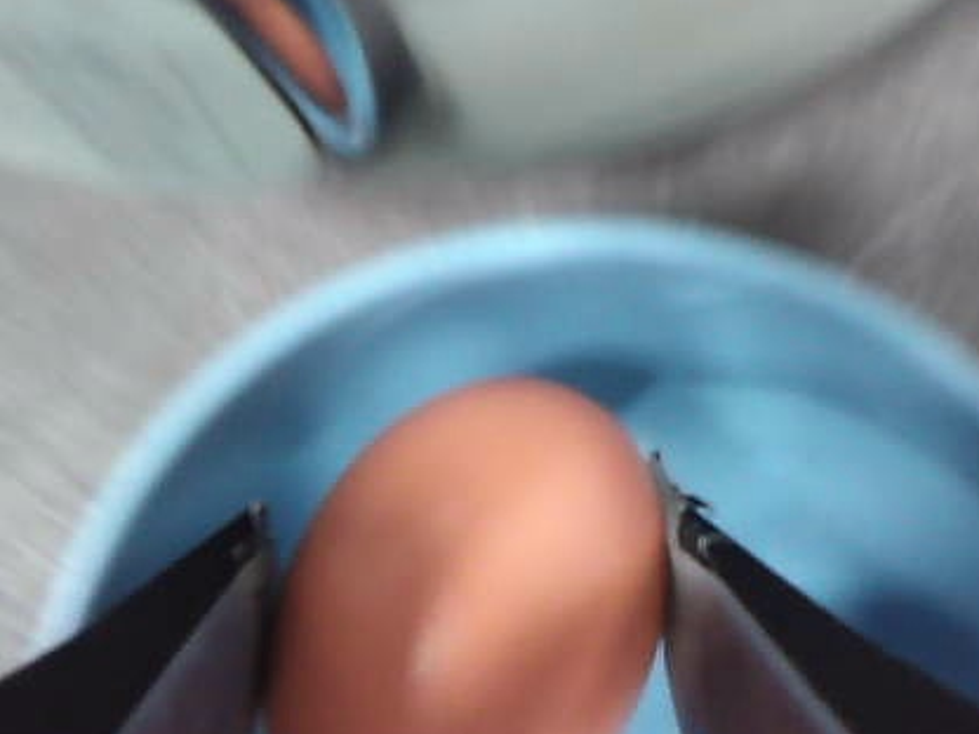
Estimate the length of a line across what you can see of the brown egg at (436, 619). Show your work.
True span ≈ 3.9 cm
Opposite edges: (298, 560), (633, 704)
Apparent span = √((633 − 298)² + (704 − 560)²) = 365 px
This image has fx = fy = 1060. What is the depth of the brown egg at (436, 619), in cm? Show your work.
Depth = focal length × true span / apparent span = 1060 × 3.9 / 365 = 11.3 cm
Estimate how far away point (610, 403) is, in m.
0.15
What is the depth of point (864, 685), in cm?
8.9
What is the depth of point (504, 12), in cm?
11.5
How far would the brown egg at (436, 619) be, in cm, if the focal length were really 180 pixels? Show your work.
Depth = focal length × true span / apparent span = 180 × 3.9 / 365 = 1.9 cm
